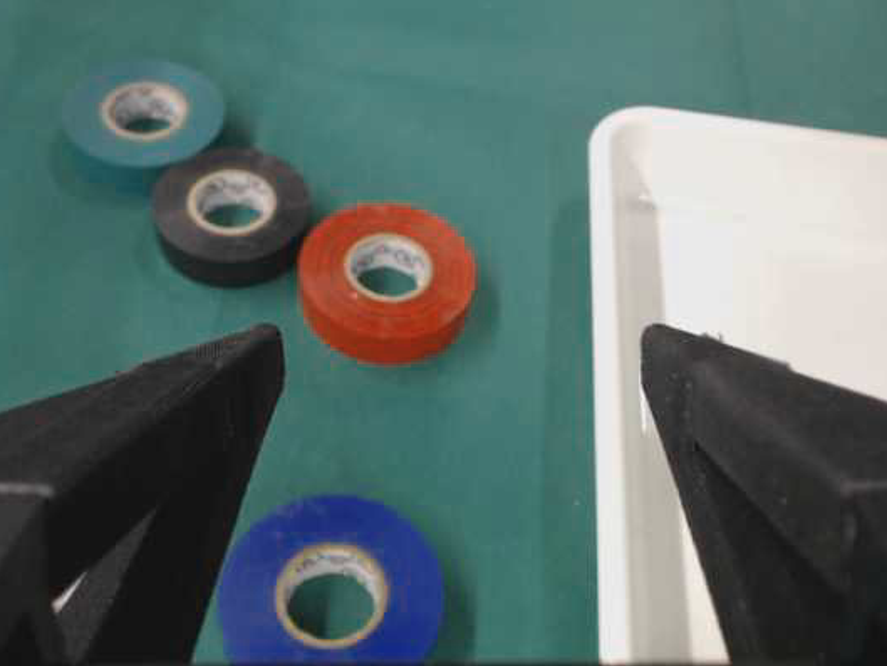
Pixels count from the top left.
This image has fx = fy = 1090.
[INFO] camera-to-teal tape at <143, 113> distance: 50 centimeters
[INFO] the teal tape at <143, 113> est. width: 7 centimeters
[INFO] camera range to the black tape roll: 44 centimeters
